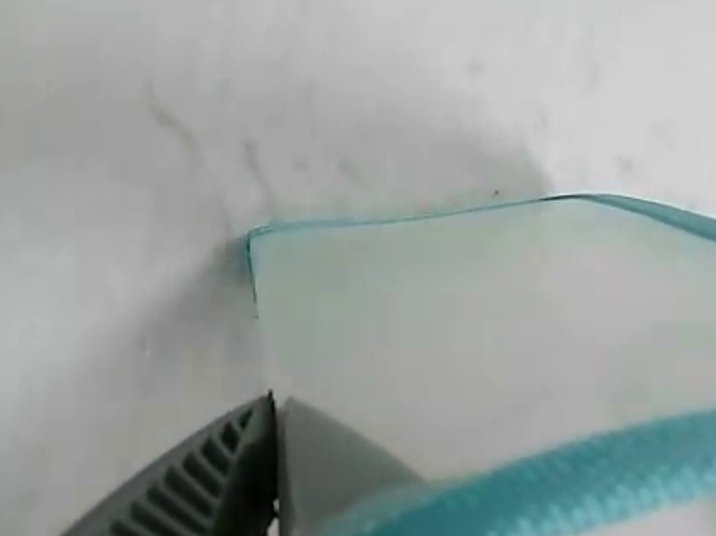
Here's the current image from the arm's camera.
Q: From this vantage point, how far off is the pouch at (509, 334), in cm? Round it. Leave out the unit.
A: 24
Q: Would you say pixel (612, 115) lies more than 20cm from where the camera is?
A: yes
Q: Depth to pixel (74, 365), please. Use cm. Round it. Leave out the unit.
A: 27
Q: Say how far the pouch at (509, 334) is from pixel (74, 365). Use cm. Round it. Leave out the unit.
A: 15
Q: please estimate depth for pixel (76, 307)
Use cm. Round it. Leave out the unit.
A: 27
Q: What's the depth to pixel (468, 315), in cm? Round it. Leave out the unit.
A: 25
